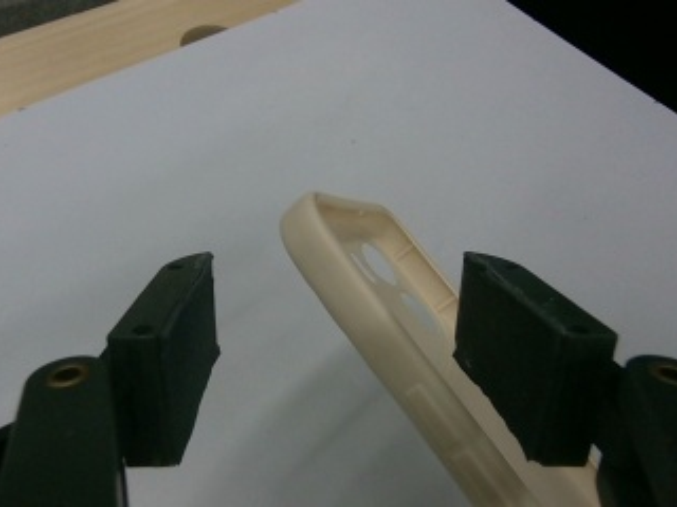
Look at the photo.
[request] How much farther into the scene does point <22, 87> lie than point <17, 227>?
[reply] Looks like 71 millimeters.
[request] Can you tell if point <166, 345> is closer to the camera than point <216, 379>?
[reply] Yes.
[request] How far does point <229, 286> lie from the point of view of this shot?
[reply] Somewhere near 232 millimeters.
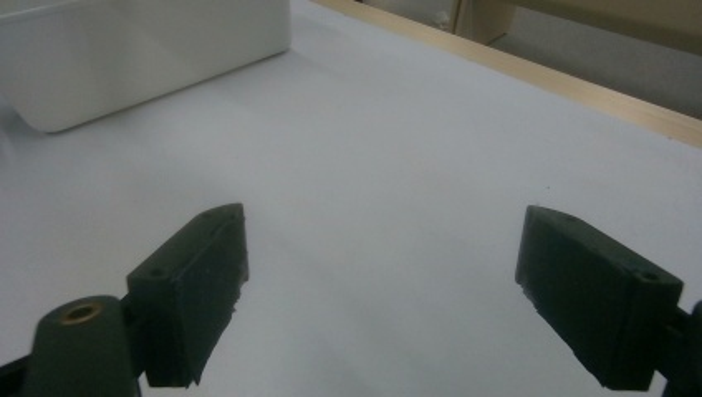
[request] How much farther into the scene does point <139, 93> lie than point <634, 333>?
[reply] Looks like 258 millimeters.
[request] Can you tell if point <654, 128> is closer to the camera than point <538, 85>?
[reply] Yes.
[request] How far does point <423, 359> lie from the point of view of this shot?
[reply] Somewhere near 178 millimeters.
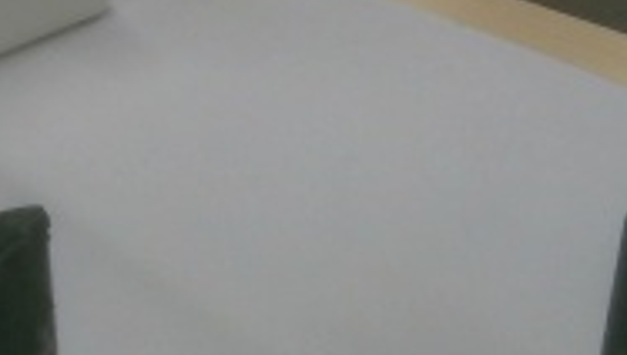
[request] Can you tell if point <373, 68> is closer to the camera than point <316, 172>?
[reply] No.
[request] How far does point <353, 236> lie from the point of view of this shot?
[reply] Somewhere near 289 millimeters.
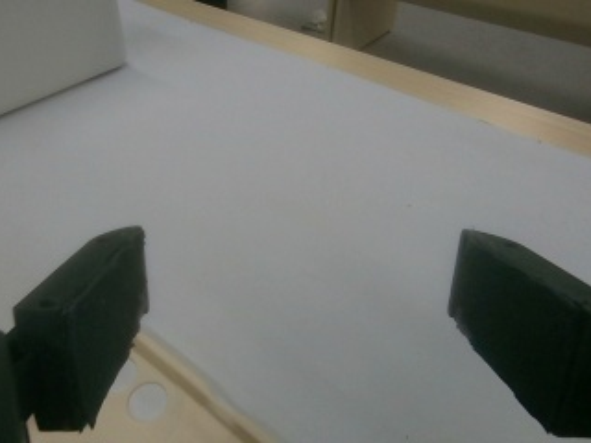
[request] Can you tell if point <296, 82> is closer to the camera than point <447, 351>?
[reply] No.
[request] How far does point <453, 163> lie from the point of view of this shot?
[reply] Somewhere near 307 millimeters.
